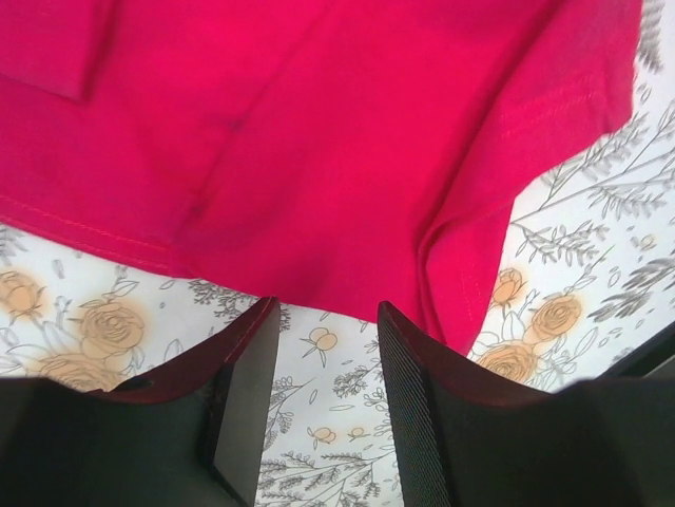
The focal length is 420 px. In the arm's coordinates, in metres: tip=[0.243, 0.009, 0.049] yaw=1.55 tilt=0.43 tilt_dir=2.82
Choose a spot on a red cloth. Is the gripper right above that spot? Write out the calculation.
Red cloth: at (329, 153)
Spot straight below the gripper: (314, 261)
Error right in the image: about 0.006 m
Error up in the image: about 0.047 m
Image right, in the arm's axes = (cos(yaw), sin(yaw)) = (cos(1.55), sin(1.55)) = (0.021, 1.000)
Image up, in the arm's axes = (-sin(yaw), cos(yaw)) = (-1.000, 0.021)
Move = error right * image right + error up * image up = 0.006 * (0.021, 1.000) + 0.047 * (-1.000, 0.021) = (-0.047, 0.007) m
Target = tip + move = (0.243, 0.009) + (-0.047, 0.007) = (0.196, 0.016) m
Length of the move = sqrt((-0.047)^2 + 0.007^2) = 0.048 m
Lined up (within 0.02 m)? 0.048 >= 0.02, so no
